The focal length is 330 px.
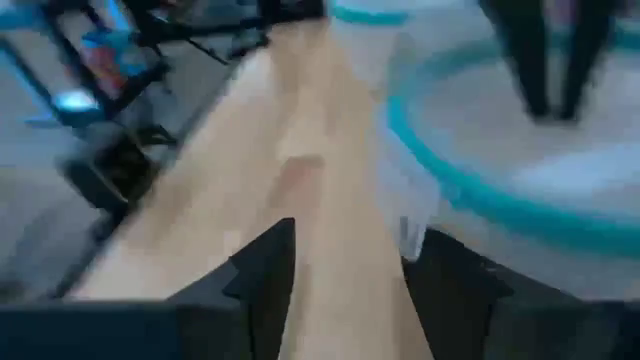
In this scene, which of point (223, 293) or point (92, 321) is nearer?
point (92, 321)

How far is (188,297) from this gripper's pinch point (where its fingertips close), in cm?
6.2

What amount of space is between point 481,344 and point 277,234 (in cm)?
5.3

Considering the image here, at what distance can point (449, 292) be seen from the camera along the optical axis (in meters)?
0.073

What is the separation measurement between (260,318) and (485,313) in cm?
4.3

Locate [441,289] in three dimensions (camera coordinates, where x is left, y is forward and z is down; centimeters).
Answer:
(-2.9, 7.7, 2.6)

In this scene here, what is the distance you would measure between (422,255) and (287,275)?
0.120ft

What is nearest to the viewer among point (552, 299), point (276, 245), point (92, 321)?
point (92, 321)

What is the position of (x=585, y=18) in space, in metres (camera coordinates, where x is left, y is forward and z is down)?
(-0.074, 0.089, -0.045)

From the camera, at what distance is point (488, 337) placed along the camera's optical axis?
0.197ft

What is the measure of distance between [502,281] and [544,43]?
0.283 feet

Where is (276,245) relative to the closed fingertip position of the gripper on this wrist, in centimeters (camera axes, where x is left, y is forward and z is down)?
(2.1, -2.7, -0.2)

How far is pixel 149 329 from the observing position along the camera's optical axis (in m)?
0.034

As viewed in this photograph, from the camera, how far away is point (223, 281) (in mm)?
64

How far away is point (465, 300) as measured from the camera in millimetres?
67

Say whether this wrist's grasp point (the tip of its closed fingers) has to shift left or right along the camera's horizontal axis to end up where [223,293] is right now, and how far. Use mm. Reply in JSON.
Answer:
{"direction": "left", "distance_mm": 28}

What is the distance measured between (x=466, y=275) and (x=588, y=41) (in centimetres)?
7.9

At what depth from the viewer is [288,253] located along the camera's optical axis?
86mm

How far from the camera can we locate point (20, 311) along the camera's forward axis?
34 mm

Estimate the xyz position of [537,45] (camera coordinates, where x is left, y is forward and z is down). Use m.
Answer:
(-0.072, 0.106, -0.045)

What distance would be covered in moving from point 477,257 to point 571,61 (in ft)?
0.227

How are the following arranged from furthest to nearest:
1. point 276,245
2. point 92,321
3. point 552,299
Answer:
point 276,245 > point 552,299 > point 92,321

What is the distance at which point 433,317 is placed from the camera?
82 millimetres

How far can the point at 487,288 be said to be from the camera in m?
0.062

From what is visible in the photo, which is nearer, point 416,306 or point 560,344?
point 560,344

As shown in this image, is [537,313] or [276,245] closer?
[537,313]
